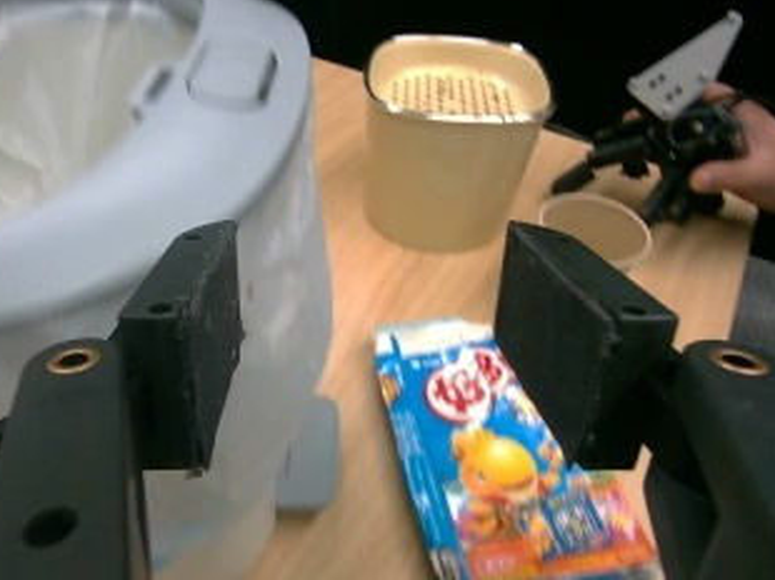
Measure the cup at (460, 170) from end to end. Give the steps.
Actual span: about 18.4 cm
Edges: (460, 38), (460, 248)
Span in the image = 248 - 38 = 210 px
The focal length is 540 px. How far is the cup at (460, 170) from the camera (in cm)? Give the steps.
Depth = focal length * actual span / span in the image = 540 * 18.4 / 210 = 47.3 cm
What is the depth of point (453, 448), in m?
0.318
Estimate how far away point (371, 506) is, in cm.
31.6
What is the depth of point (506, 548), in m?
0.272
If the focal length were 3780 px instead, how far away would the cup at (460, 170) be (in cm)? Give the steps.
Depth = focal length * actual span / span in the image = 3780 * 18.4 / 210 = 331.2 cm
